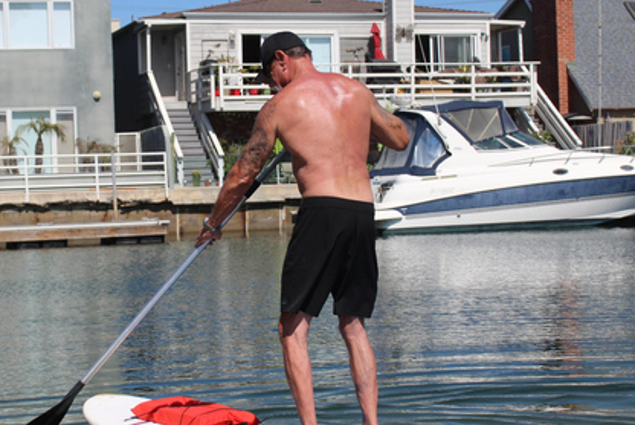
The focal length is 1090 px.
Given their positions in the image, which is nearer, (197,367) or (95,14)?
(197,367)

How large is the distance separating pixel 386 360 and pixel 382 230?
1653 cm

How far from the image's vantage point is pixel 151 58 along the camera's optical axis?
36.1 meters

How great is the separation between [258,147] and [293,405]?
7.54ft

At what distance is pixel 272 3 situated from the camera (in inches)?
1457

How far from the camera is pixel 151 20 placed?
112 feet

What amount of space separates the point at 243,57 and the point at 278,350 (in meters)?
27.0

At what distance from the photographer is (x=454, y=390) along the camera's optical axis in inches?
280

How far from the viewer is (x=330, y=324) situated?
1042cm

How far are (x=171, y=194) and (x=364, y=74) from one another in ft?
27.1

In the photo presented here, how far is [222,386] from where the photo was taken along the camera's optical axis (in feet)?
24.8

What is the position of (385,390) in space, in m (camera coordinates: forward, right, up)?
(7.14, 0.44, -1.16)

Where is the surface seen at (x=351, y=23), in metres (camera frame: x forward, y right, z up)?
(36.34, 1.12, 6.23)

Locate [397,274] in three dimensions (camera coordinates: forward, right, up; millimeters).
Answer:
(16031, 1165, -905)

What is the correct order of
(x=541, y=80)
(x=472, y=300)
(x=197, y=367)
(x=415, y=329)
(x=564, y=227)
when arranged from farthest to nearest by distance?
(x=541, y=80), (x=564, y=227), (x=472, y=300), (x=415, y=329), (x=197, y=367)

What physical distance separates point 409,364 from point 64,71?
25.2 m

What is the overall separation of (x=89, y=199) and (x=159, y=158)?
5.69m

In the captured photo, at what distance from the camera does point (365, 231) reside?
16.8ft

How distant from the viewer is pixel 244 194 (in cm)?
536

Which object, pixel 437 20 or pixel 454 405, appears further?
pixel 437 20

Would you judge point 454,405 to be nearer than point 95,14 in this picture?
Yes

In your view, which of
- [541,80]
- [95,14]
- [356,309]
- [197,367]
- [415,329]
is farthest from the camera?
[541,80]

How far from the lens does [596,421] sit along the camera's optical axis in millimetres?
6253
